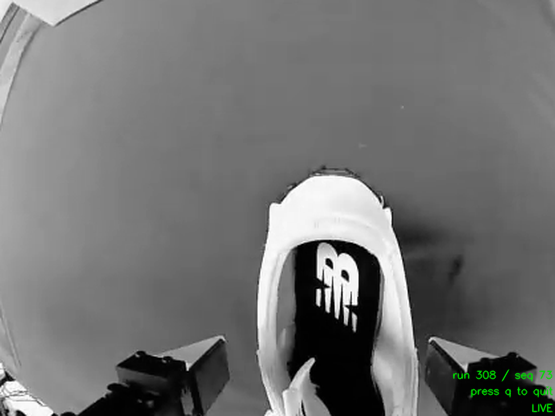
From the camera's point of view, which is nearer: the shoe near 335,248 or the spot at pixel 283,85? the shoe near 335,248
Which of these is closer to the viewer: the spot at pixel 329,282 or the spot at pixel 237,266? the spot at pixel 329,282
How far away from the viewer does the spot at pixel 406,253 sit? 20.2 cm
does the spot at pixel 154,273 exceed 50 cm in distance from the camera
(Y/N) N
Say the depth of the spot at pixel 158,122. 23.3 cm
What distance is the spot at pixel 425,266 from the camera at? 20.0 cm
